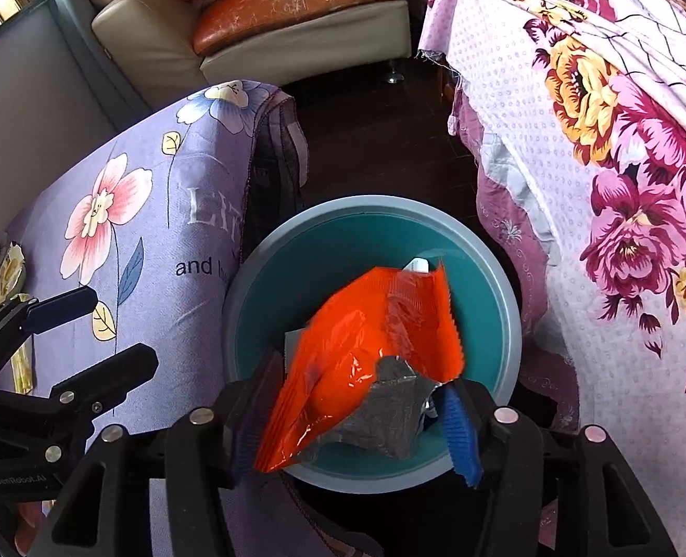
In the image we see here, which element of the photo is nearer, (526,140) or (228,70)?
(526,140)

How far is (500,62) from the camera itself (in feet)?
0.902

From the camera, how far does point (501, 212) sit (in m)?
0.442

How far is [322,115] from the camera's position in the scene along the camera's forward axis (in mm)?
961

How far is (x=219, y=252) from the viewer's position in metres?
0.235

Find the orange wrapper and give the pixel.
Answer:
[360, 351]

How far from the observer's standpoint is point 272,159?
46.0cm

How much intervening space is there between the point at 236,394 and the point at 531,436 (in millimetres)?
85

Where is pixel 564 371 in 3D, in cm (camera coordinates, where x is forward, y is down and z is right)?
(32.3, 12.0, 28.0)

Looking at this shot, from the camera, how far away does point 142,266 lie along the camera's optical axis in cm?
22.8

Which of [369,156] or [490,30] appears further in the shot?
[369,156]

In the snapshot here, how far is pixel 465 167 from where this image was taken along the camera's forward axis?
2.544 feet

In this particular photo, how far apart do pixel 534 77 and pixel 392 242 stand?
0.763ft

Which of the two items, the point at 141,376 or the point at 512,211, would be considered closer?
the point at 141,376

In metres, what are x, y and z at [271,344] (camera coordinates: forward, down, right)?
(0.301, 0.064, -0.069)

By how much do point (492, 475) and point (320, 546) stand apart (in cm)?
24.6

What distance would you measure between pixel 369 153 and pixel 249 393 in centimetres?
87.4

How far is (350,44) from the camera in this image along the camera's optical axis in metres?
0.755
